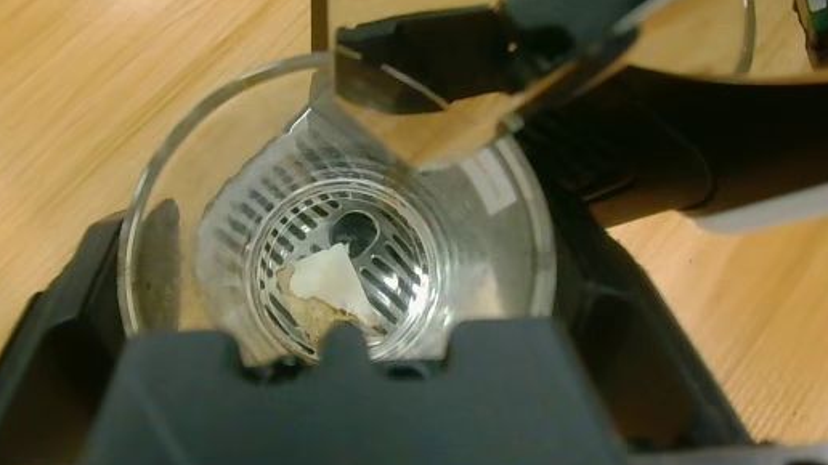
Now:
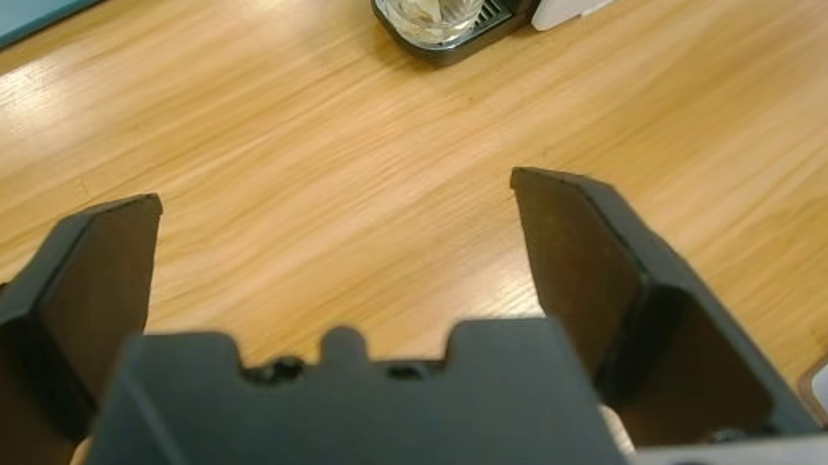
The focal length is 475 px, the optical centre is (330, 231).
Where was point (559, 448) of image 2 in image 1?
on the gripper
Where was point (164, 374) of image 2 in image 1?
on the gripper
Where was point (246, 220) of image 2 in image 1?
out of view
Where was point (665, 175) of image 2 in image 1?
hidden
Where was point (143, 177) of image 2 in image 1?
out of view
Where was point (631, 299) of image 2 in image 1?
on the gripper
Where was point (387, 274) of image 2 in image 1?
out of view
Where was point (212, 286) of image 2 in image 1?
out of view
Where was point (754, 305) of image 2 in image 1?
out of view
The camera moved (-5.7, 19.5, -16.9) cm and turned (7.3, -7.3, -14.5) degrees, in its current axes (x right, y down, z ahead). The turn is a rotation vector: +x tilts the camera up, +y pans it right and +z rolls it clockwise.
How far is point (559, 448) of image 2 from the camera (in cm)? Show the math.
In image 1: it moves with the camera, so can't triangulate
Depth ≈ 4.6 cm
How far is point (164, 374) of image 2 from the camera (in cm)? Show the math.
In image 1: it moves with the camera, so can't triangulate
Depth ≈ 5.5 cm
